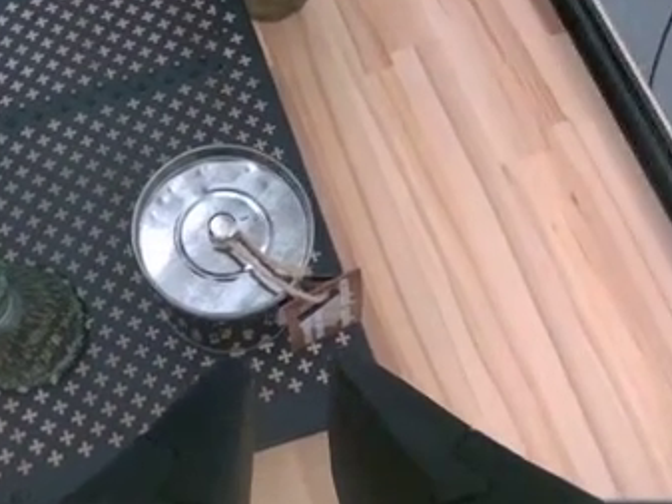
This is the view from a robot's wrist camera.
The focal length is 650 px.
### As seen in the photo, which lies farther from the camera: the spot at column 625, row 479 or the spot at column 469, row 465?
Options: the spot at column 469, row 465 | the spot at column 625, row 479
the spot at column 625, row 479

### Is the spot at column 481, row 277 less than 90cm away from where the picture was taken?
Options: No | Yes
Yes

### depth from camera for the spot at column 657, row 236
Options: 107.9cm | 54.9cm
54.9cm

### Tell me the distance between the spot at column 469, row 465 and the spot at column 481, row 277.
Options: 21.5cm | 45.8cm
45.8cm

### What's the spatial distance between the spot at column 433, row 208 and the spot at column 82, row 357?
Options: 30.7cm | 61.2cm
30.7cm

